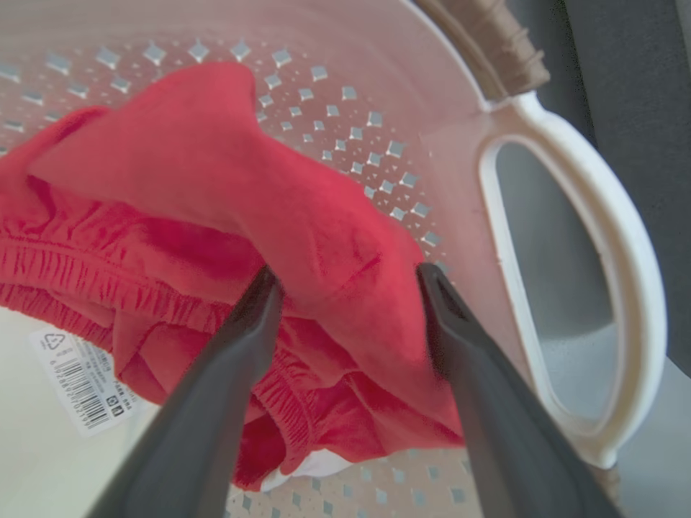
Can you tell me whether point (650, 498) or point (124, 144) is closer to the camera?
point (124, 144)
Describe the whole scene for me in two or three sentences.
Two dark gripper fingers reach down over a crumpled red piece of fabric with gathered, elastic-looking bands. The fabric lies in a pale plastic basket with small diamond-shaped holes and a rounded white handle, and a label with a barcode is visible inside. Part of a dark grey surface shows at the upper right.
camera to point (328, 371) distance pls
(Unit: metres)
0.118 m
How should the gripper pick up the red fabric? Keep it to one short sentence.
Pinch a raised fold gently and lift it slowly so it doesn't snag on the basket.
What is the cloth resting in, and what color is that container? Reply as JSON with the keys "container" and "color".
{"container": "plastic basket", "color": "white"}
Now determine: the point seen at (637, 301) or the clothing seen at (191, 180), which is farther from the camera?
the clothing
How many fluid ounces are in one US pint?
16 fluid ounces
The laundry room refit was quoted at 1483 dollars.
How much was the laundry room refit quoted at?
1483 dollars
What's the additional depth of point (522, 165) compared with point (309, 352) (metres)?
0.162 m
